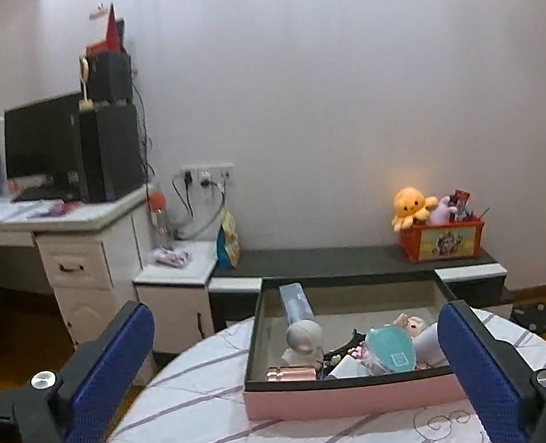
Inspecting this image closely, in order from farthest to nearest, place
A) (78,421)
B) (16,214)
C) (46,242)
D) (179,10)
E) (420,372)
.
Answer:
(179,10) → (16,214) → (46,242) → (420,372) → (78,421)

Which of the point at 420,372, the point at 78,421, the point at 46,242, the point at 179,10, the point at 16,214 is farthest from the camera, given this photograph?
the point at 179,10

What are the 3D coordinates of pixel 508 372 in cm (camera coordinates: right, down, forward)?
(6.0, 4.0, 7.2)

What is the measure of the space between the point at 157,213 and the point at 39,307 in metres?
1.15

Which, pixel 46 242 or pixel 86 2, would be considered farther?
pixel 86 2

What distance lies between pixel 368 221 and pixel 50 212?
4.243 feet

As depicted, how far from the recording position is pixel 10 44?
138.4 centimetres

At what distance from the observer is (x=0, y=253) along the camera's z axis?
1.77 meters

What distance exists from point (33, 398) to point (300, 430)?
0.32 metres

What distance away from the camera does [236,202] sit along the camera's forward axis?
1.53 metres

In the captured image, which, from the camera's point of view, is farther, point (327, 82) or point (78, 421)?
point (327, 82)

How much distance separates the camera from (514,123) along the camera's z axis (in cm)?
131.7

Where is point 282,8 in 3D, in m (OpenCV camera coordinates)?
(0.031, -0.864, 1.273)

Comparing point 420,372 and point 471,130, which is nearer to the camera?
point 420,372

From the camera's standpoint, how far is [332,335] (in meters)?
0.47

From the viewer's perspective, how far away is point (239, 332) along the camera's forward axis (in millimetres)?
495

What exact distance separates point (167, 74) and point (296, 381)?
139.6cm

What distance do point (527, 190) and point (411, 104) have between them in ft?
2.40

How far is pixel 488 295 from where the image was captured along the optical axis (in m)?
1.18

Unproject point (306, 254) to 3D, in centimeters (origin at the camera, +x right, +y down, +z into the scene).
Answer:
(13.8, 13.9, 149.8)

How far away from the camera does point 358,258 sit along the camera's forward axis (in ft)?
4.71

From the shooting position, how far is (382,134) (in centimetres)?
139.4

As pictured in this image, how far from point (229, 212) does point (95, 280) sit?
0.65m
